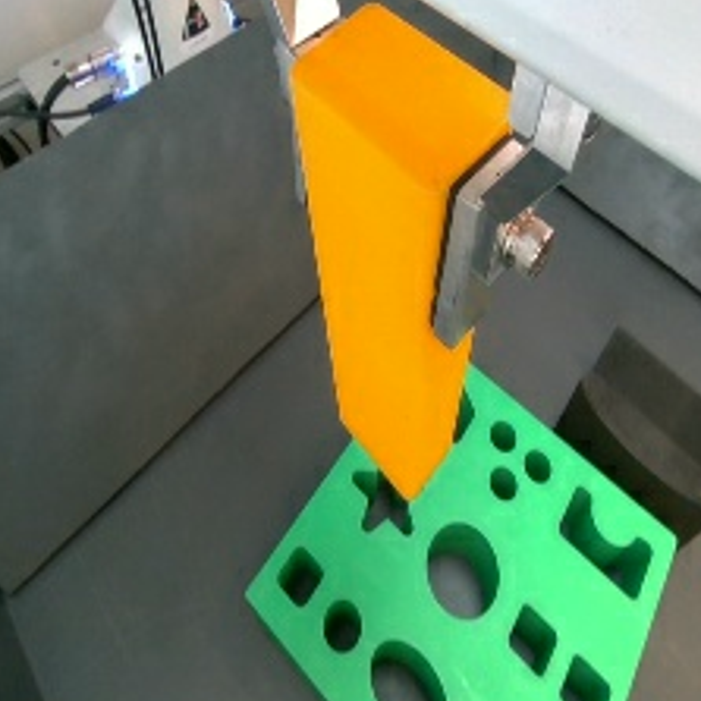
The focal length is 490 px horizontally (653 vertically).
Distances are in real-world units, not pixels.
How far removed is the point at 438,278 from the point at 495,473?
297 mm

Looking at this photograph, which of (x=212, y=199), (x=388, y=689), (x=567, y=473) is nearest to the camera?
(x=388, y=689)

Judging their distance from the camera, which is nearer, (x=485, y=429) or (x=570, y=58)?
(x=570, y=58)

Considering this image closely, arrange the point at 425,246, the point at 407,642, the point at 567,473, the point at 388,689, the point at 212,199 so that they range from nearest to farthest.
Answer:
the point at 425,246
the point at 407,642
the point at 388,689
the point at 567,473
the point at 212,199

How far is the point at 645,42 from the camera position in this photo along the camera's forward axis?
66mm

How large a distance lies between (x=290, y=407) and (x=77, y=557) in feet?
0.659

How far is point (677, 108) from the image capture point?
0.222 feet

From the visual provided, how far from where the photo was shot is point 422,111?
0.118m

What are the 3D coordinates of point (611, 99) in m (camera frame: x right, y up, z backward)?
(0.039, 0.028, -0.072)

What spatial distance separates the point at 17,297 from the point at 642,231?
637mm

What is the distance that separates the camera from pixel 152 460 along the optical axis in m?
0.445

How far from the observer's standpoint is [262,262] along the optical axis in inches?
19.23

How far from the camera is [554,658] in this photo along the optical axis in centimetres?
33.1

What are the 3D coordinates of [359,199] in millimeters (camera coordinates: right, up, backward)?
(2, 30, -130)

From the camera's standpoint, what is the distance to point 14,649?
1.212 feet

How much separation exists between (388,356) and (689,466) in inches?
16.21

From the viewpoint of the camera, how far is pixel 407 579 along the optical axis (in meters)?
0.353

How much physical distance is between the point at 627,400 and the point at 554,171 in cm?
44.0

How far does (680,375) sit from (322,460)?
1.197ft

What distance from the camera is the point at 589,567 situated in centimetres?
35.8

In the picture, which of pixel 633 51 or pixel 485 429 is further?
pixel 485 429

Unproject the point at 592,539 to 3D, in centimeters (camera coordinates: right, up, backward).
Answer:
(18.8, -11.0, -38.0)
